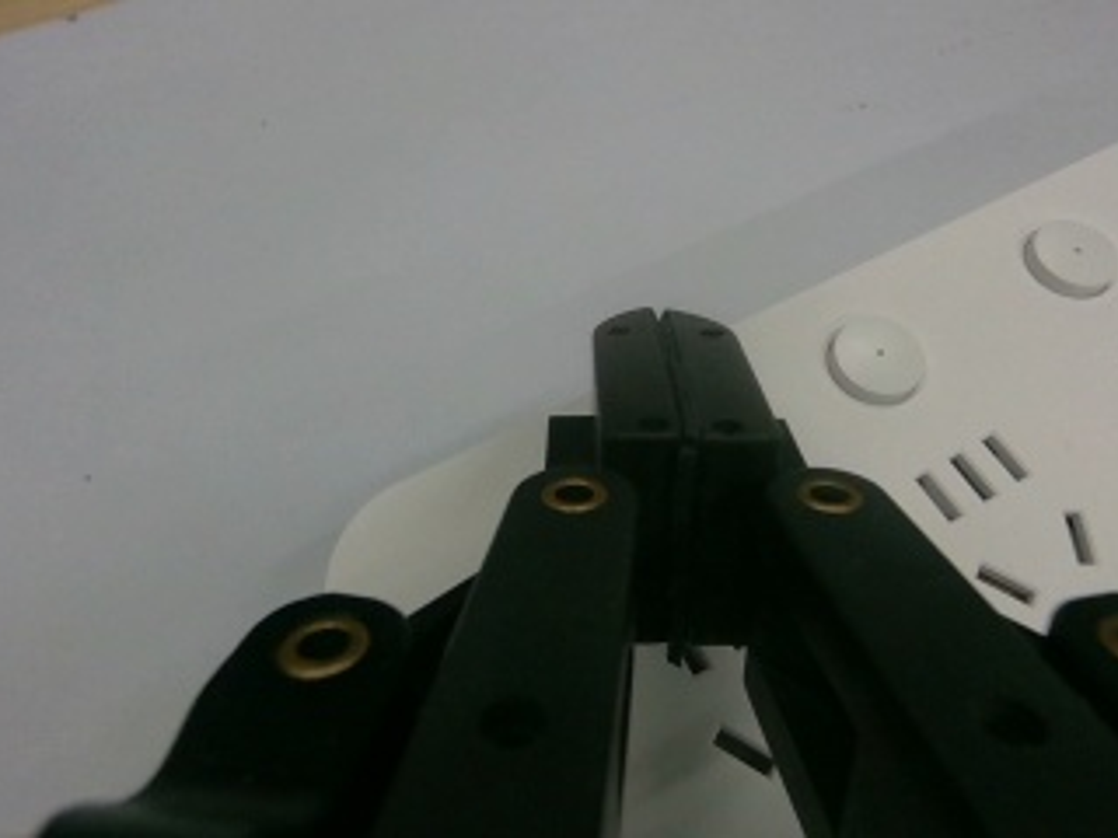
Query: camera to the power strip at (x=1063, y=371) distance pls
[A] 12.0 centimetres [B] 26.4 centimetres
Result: A
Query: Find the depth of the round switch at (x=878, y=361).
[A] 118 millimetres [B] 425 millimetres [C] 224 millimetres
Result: A
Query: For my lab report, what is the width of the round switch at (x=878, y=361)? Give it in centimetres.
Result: 1.5 centimetres
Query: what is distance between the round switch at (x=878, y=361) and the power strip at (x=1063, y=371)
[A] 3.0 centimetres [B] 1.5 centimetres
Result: A
